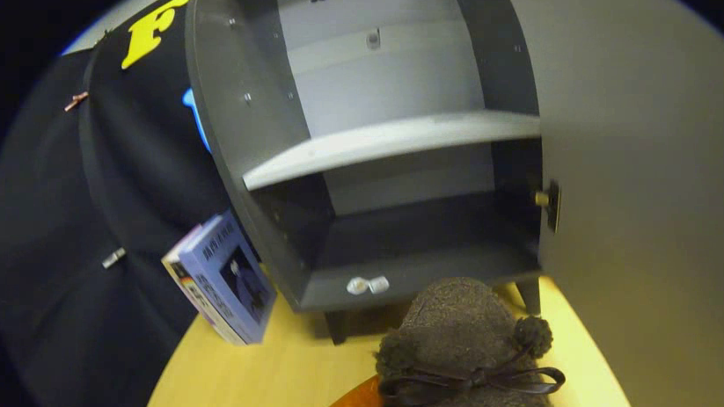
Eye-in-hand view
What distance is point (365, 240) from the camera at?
about 479 mm
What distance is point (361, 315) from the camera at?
about 454 mm
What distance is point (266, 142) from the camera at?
about 370 mm
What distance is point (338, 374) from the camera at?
about 344 mm
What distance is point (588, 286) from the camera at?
about 184 mm
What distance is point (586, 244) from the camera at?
about 188 mm
